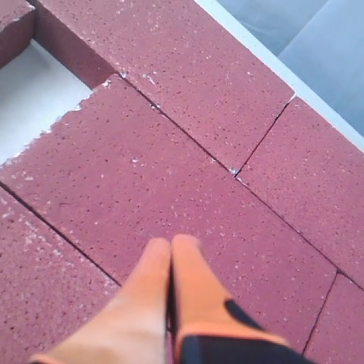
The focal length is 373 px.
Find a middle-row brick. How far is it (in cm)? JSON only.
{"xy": [161, 197], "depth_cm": 27.0}
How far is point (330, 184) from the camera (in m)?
0.330
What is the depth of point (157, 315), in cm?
7.4
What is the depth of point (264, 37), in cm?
47.0
